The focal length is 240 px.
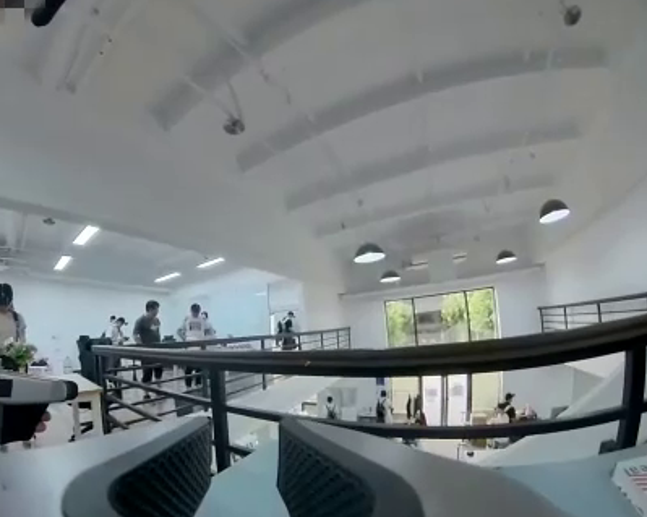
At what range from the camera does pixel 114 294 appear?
4.74 meters

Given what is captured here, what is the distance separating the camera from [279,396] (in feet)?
10.59

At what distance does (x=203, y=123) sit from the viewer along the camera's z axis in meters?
2.70

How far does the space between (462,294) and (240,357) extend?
7.13 meters

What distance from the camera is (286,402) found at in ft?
10.18

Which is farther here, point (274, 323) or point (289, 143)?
point (274, 323)

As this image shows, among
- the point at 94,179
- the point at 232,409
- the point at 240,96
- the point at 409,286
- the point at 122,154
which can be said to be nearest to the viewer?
the point at 232,409

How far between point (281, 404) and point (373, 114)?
13.650 feet

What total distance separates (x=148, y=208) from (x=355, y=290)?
18.658 ft

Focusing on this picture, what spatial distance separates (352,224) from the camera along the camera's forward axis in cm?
539.4

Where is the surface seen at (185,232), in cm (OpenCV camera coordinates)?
(-164.4, -36.6, 268.2)

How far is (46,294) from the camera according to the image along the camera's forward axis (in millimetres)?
3236

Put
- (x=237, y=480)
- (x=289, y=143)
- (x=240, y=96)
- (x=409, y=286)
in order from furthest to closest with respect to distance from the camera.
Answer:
(x=409, y=286), (x=289, y=143), (x=240, y=96), (x=237, y=480)

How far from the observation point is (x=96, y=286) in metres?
4.38

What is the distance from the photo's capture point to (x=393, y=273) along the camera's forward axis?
21.675ft

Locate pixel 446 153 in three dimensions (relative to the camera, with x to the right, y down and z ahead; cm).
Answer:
(203.7, -170.4, 395.5)

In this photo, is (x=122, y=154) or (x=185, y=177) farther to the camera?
(x=185, y=177)

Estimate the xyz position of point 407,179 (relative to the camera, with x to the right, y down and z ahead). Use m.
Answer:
(1.523, -1.409, 4.493)

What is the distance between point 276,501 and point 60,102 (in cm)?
337.2

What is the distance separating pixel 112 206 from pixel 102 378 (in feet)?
5.50

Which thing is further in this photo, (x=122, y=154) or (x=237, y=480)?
(x=122, y=154)

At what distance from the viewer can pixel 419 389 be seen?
253.12 inches

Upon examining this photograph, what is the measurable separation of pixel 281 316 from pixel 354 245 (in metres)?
2.52
